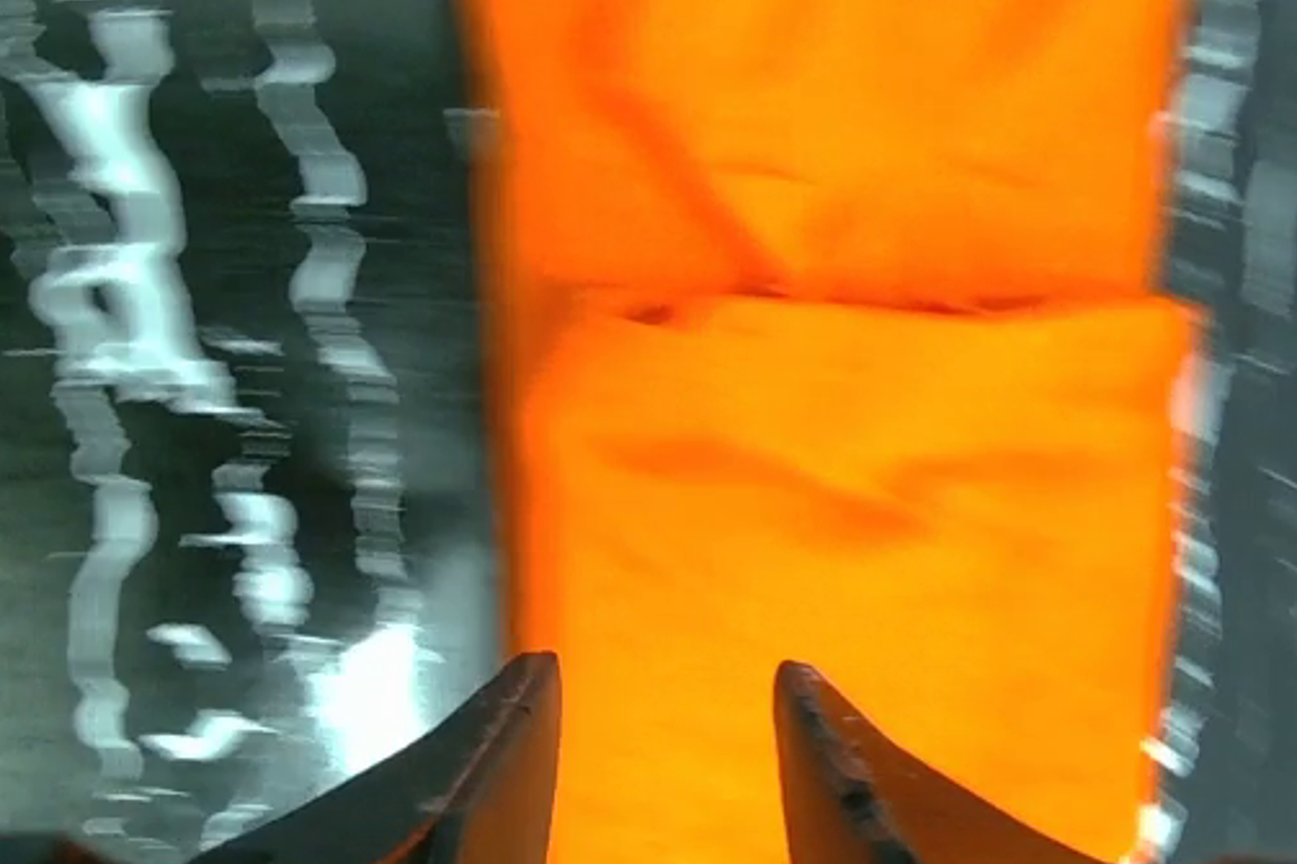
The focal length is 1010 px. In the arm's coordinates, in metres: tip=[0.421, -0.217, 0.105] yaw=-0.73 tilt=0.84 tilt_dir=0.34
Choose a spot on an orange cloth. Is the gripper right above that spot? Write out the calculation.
Orange cloth: at (839, 352)
Spot straight below the gripper: (476, 587)
Gap right in the image ~ 0.089 m
Gap up in the image ~ 0.055 m
Image right, in the arm's axes = (cos(yaw), sin(yaw)) = (cos(-0.73), sin(-0.73)) = (0.745, -0.667)
Image up, in the arm's axes = (-sin(yaw), cos(yaw)) = (0.667, 0.745)
Move = gap right * image right + gap up * image up = 0.089 * (0.745, -0.667) + 0.055 * (0.667, 0.745) = (0.103, -0.018) m
Goal = tip + move = (0.421, -0.217) + (0.103, -0.018) = (0.524, -0.235) m
Length of the move = sqrt(0.103**2 + (-0.018)**2) = 0.105 m
Lined up (within 0.02 m)? 0.105 >= 0.02, so no
